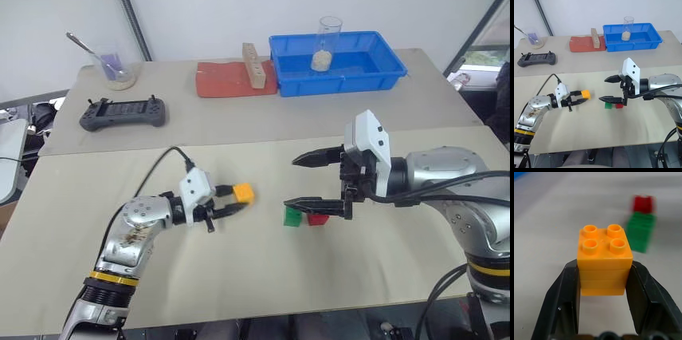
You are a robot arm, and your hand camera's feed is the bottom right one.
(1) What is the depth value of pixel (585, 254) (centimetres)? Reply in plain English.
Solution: The range from the camera to pixel (585, 254) is 8.1 cm.
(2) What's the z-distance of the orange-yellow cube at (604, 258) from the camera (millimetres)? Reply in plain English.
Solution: The orange-yellow cube at (604, 258) is at a depth of 79 mm.
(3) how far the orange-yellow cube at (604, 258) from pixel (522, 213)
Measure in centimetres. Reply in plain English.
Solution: The Euclidean distance from the orange-yellow cube at (604, 258) to pixel (522, 213) measures 27.0 cm.
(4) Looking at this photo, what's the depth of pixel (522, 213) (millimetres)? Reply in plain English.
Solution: Pixel (522, 213) is at a depth of 277 mm.
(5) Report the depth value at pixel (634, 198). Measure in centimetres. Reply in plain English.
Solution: Looking through the camera, pixel (634, 198) is about 20.8 cm away.
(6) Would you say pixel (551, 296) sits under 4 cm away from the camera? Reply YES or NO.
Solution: NO
